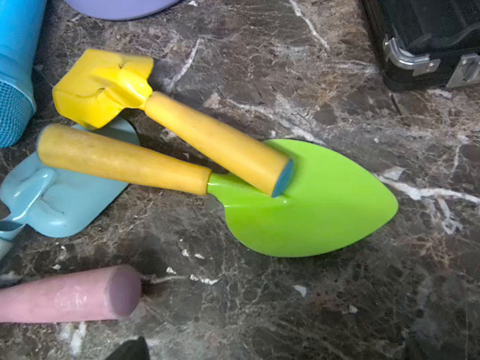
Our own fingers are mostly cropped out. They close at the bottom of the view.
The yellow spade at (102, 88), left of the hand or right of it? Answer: The yellow spade at (102, 88) is positioned to the gripper's left.
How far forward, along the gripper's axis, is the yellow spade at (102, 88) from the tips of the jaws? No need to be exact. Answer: The yellow spade at (102, 88) lies ahead of the gripper tips, along the gripper axis, by 14 cm.
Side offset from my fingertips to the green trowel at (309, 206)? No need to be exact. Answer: Taken left-right from the claw, the green trowel at (309, 206) is located 2 cm right.
